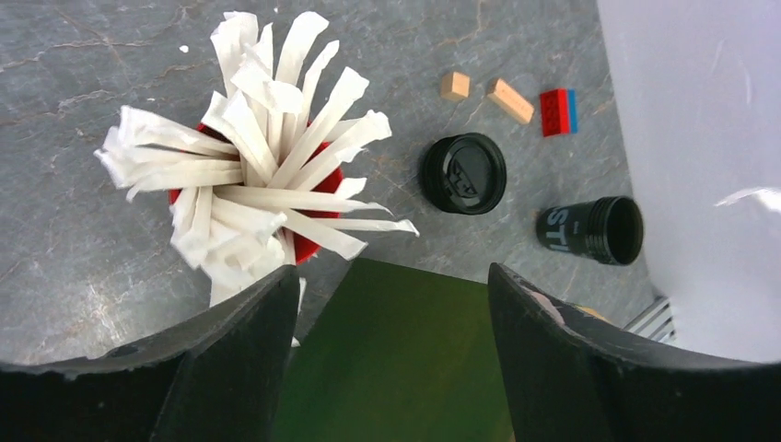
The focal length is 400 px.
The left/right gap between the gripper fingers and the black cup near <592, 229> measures 10 inches to the right.
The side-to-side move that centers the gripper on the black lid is 3 inches to the right.
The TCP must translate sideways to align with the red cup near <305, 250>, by 2 inches to the left.
